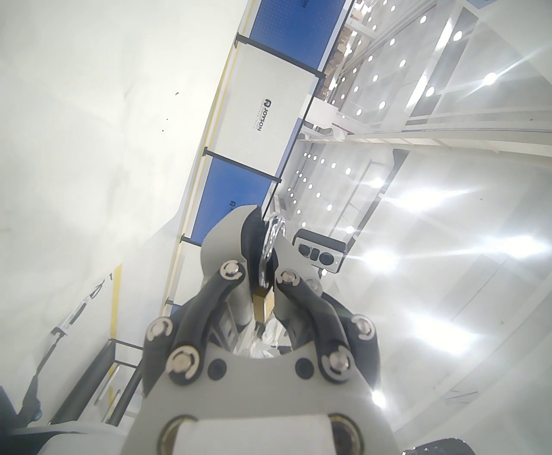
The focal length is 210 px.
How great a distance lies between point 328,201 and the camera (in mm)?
8117

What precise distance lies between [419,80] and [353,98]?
328.5 centimetres

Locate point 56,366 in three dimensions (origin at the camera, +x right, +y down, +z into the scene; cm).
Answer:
(-137.9, 90.8, 120.1)

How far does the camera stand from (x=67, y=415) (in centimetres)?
139.5

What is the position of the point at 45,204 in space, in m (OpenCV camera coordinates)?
(-0.199, -0.020, 0.171)

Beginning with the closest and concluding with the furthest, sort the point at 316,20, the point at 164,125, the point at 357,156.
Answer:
1. the point at 164,125
2. the point at 316,20
3. the point at 357,156

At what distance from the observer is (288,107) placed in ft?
8.804

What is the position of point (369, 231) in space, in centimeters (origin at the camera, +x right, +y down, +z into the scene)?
(286.3, 12.1, 577.3)

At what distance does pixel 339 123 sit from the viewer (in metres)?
7.240

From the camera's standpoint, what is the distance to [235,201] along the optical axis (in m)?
3.252

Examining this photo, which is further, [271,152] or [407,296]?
[407,296]

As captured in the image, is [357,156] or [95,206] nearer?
[95,206]

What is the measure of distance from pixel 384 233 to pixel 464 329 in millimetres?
2633

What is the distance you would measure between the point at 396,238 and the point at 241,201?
3.912 meters

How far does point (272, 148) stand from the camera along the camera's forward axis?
290.5cm

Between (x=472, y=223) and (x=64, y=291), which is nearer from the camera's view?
(x=64, y=291)

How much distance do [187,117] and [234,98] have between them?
2.722 meters

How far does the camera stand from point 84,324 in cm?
140.1

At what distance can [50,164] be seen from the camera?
0.529ft

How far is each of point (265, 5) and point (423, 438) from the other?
22.604ft

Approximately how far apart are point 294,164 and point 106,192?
30.954 ft

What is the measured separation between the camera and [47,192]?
0.552ft

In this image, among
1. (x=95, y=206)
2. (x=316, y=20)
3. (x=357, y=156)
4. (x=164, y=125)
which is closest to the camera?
(x=95, y=206)
